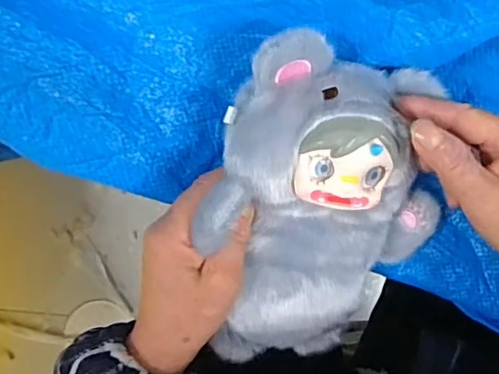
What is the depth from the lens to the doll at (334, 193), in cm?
34.1
